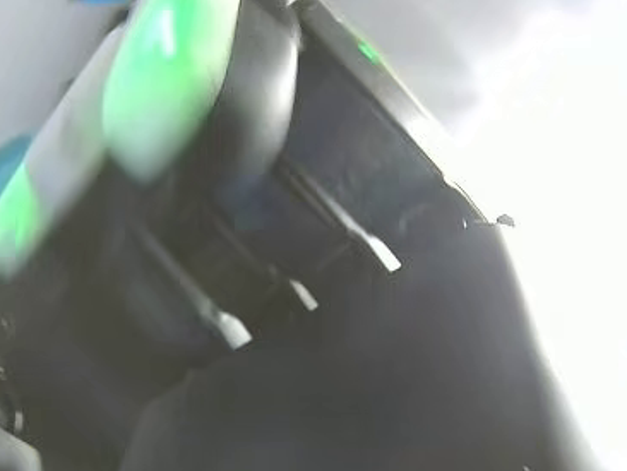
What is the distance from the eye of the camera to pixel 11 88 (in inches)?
13.53

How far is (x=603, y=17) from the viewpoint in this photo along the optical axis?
0.392 metres

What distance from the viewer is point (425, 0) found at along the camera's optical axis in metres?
0.405

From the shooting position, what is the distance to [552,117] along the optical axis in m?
0.441

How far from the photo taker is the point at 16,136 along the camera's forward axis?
15.45 inches

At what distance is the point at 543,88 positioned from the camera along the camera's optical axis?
430mm

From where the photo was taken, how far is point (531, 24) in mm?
403

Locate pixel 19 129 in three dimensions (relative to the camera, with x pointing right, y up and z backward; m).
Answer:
(-0.216, 0.078, -0.390)

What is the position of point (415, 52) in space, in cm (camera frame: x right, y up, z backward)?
(7.7, 14.1, -43.0)

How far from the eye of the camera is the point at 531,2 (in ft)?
1.290

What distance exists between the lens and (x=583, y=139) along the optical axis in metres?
0.448
